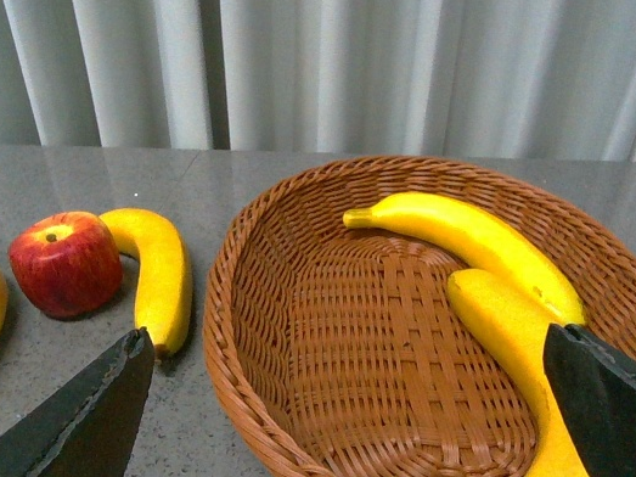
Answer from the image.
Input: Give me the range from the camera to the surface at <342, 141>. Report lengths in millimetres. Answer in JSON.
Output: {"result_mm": 639}
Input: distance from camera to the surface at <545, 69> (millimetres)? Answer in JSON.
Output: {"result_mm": 591}
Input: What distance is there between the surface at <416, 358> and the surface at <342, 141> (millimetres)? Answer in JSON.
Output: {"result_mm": 394}
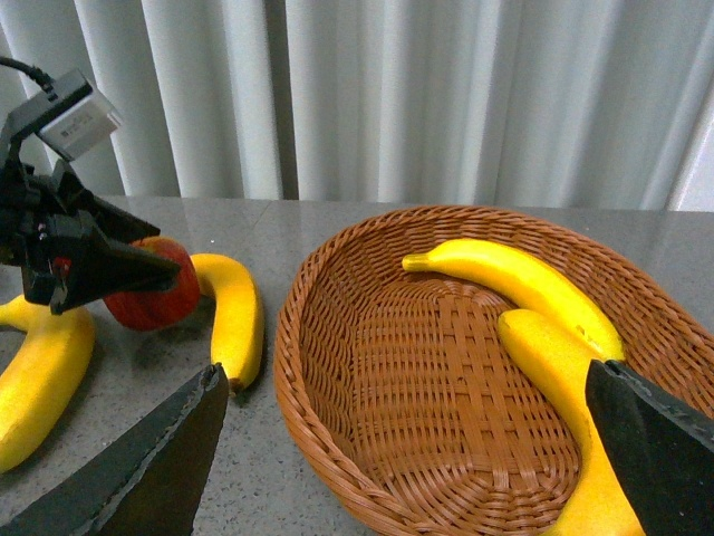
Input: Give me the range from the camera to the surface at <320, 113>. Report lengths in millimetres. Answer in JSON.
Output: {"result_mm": 585}
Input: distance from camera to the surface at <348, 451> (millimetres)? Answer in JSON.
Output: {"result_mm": 245}
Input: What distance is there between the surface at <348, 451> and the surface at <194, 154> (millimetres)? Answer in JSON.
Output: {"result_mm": 513}
